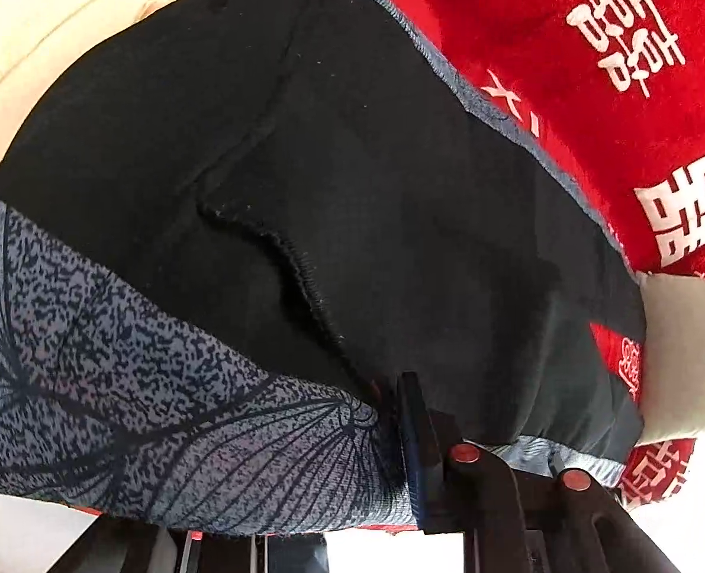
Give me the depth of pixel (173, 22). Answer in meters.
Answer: 0.111 m
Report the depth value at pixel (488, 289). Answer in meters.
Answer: 0.209 m
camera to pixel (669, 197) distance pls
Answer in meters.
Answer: 0.457 m
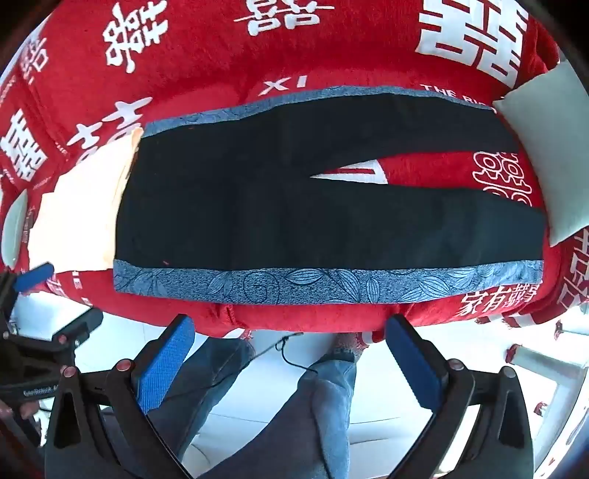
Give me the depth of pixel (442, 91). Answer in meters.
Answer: 0.325 m
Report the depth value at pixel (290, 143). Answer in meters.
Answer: 0.334 m
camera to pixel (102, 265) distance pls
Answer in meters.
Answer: 0.340 m
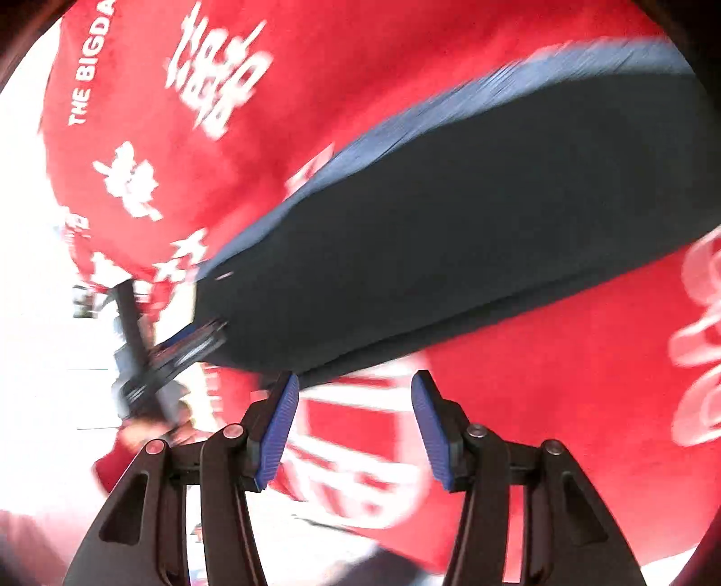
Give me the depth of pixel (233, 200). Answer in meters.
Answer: 0.484 m
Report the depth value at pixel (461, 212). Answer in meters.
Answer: 0.177 m
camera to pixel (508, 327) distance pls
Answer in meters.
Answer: 0.148 m
